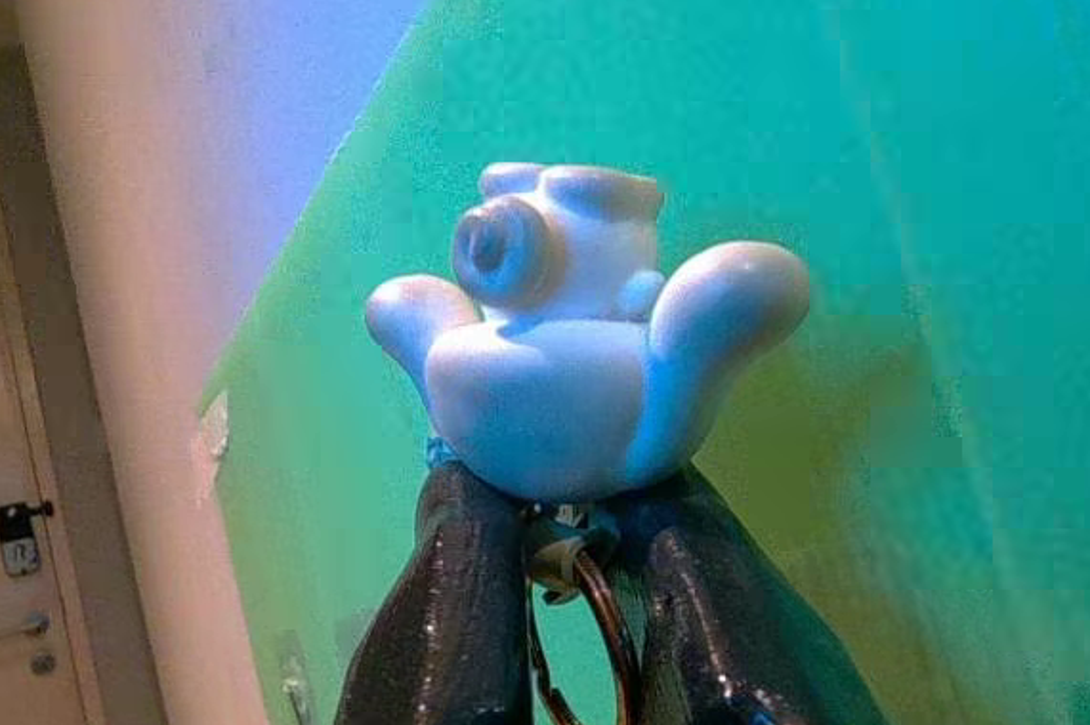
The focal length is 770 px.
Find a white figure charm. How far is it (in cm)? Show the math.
Location: (577, 390)
Endpoints: (458, 223), (708, 423)
Size in pixels = sqrt((708 - 458)^2 + (423 - 223)^2) = 320 px
True size ≈ 3.5 cm
Depth = focal length * true size / size in pixels = 770 * 3.5 / 320 = 8.4 cm
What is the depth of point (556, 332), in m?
0.08
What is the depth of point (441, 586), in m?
0.07
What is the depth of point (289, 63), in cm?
23.6
